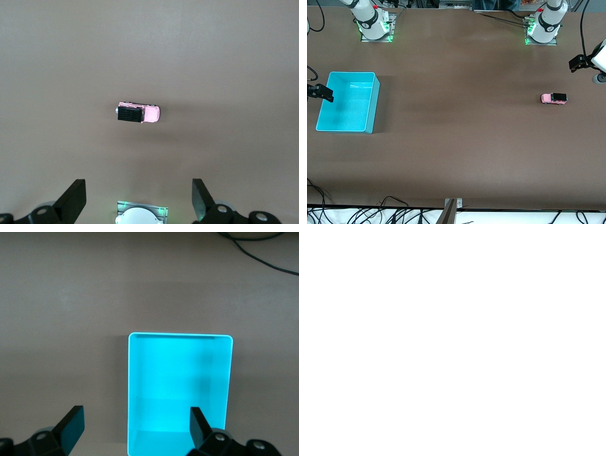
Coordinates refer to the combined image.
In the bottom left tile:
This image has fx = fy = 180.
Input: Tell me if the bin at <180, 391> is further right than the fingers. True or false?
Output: true
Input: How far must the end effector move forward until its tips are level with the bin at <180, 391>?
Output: 14.0 in
